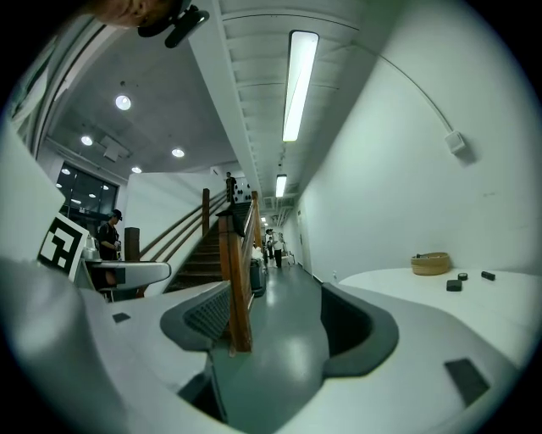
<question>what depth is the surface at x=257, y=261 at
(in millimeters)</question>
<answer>The depth is 2393 millimeters.</answer>
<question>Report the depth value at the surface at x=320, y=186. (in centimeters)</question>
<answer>Roughly 211.4 centimeters from the viewpoint.</answer>
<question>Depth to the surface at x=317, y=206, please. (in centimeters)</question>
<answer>About 240.0 centimeters.</answer>
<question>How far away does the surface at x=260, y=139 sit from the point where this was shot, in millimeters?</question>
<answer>Estimated at 1839 millimeters.</answer>
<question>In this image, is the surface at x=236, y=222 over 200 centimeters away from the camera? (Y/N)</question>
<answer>N</answer>
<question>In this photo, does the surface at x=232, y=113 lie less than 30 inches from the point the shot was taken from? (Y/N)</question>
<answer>N</answer>
